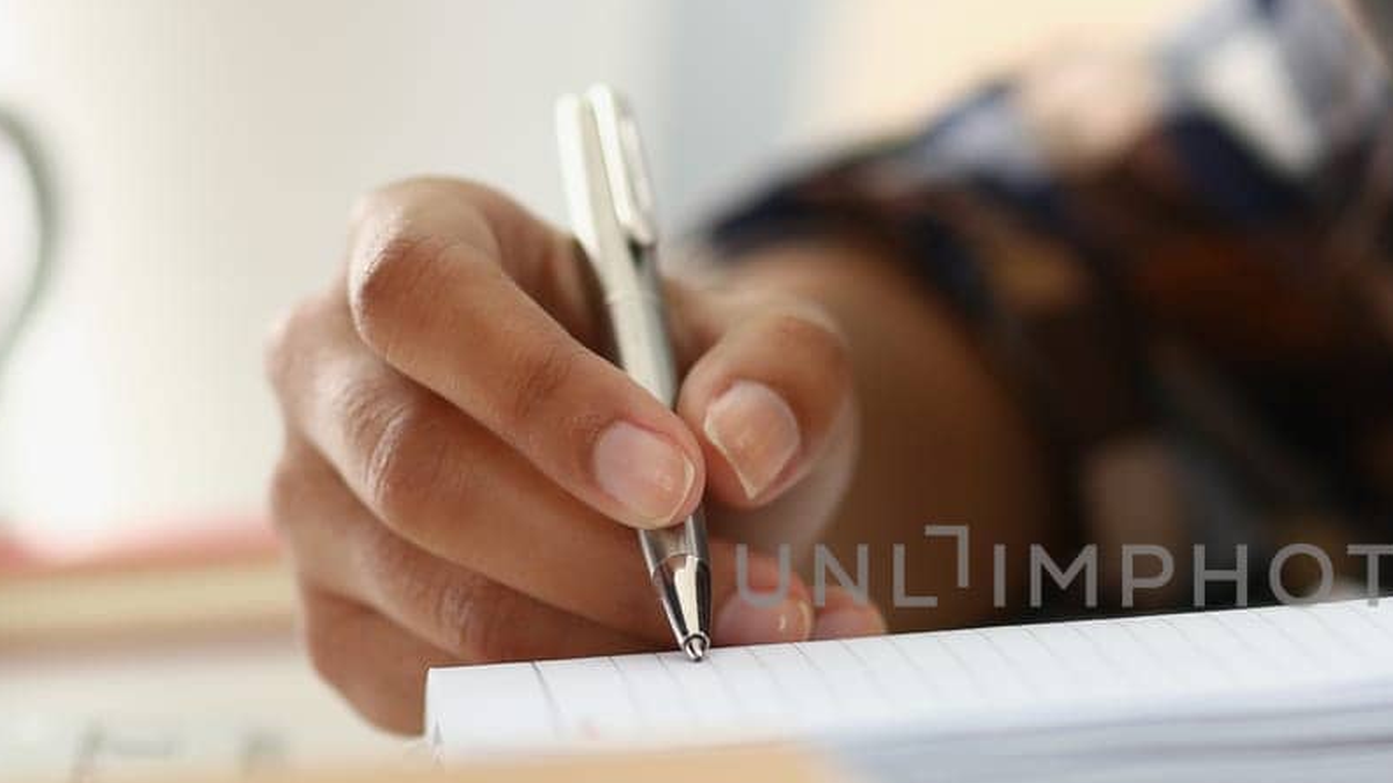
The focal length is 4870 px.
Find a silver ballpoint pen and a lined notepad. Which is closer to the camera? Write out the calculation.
Silver ballpoint pen: at (632, 317), depth ≈ 78.8 cm
Lined notepad: at (1181, 764), depth ≈ 62.6 cm
Compare the depths: 62.6 < 78.8
Answer: lined notepad
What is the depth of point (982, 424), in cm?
93.8
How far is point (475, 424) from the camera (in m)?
0.770
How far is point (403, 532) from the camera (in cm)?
77.0
